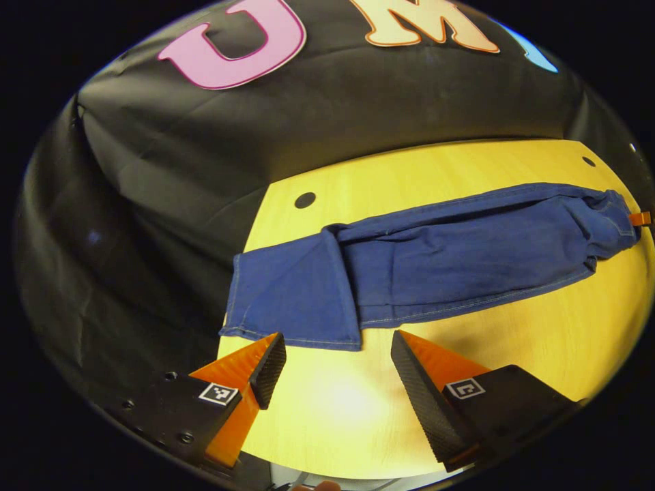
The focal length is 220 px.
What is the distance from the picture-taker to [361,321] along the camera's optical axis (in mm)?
247

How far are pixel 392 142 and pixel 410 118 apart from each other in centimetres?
8.0

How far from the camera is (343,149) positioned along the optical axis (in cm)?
44.1

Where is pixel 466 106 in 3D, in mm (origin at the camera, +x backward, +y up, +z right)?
(-295, 336, 287)

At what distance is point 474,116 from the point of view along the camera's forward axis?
0.315 metres

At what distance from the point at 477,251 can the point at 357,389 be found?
0.816ft

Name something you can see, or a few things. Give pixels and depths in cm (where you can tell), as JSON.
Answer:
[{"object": "jeans", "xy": [443, 263], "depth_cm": 25.1}, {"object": "yellow wooden worktop", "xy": [511, 354]}]

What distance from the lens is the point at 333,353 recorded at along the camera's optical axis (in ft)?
0.783

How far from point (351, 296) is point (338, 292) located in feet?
0.071

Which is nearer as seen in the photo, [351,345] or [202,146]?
[351,345]

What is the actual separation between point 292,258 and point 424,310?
0.218 m

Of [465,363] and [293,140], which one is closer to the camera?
[465,363]

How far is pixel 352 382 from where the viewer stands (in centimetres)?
20.7

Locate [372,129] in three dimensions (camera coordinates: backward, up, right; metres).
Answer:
(-0.399, 0.283, 0.095)

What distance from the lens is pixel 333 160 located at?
463 millimetres

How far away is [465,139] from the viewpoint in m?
0.380

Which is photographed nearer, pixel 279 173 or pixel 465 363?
pixel 465 363

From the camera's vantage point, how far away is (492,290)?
0.663ft
